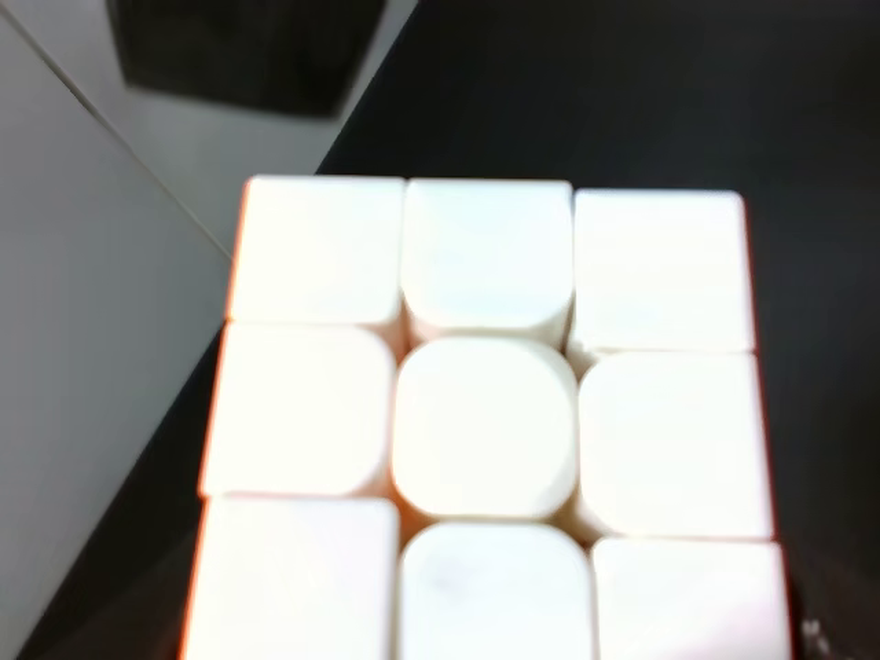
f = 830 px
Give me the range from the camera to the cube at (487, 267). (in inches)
3.5 in.

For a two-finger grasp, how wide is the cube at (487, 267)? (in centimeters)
1.8 cm.

